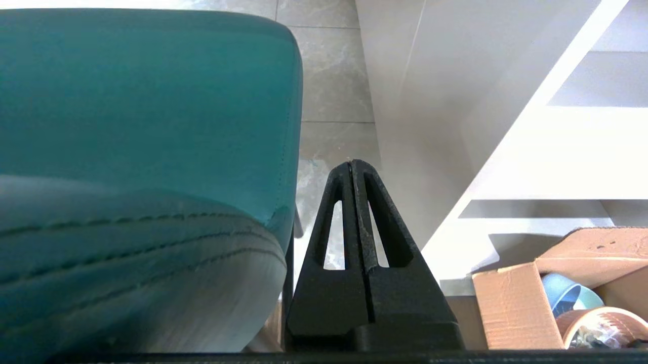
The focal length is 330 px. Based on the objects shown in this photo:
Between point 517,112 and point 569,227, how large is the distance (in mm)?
644

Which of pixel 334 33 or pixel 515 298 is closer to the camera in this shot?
pixel 515 298

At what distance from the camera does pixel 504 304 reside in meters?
0.651

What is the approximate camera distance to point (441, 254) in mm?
747

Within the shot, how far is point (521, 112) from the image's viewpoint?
34.8 cm

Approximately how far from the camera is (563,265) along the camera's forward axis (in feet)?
2.047

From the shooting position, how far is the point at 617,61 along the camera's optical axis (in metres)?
0.611

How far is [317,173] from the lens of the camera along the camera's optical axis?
1000 millimetres

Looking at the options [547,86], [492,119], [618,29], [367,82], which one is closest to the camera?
[547,86]

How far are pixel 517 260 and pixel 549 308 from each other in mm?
174

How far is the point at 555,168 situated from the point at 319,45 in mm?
1076

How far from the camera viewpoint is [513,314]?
631mm

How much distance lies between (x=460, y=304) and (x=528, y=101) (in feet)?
1.991

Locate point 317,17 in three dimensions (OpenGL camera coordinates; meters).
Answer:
(-0.036, 0.724, -1.406)

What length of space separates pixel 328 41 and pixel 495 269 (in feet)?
3.463

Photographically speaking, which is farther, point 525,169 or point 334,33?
point 334,33

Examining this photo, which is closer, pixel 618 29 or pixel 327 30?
pixel 618 29

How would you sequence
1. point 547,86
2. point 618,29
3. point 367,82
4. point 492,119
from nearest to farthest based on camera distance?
point 547,86 → point 492,119 → point 618,29 → point 367,82

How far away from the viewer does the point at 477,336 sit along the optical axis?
743 millimetres

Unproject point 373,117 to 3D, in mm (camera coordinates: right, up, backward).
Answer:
(164, 236, -1140)

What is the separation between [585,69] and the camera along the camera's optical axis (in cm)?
58.9

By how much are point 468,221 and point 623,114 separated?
1.193ft

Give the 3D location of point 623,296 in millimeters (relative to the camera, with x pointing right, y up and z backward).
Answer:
(640, -239, -699)
